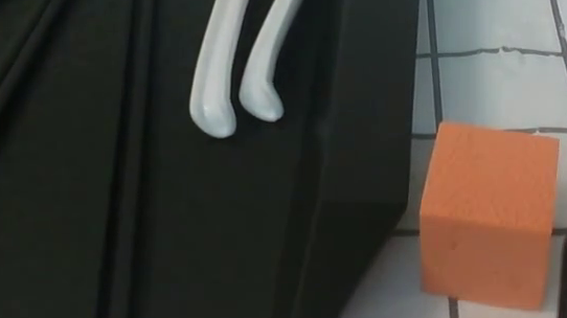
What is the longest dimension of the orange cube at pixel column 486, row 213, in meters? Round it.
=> Approximately 0.05 meters.
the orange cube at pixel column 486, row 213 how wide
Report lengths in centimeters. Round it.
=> I'd put it at 4 centimeters.
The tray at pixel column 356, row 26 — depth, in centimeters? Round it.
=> Somewhere near 36 centimeters.
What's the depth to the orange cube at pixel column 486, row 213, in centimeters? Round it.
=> Roughly 27 centimeters from the viewpoint.
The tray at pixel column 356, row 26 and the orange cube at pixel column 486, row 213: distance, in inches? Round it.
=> 4 inches or so.
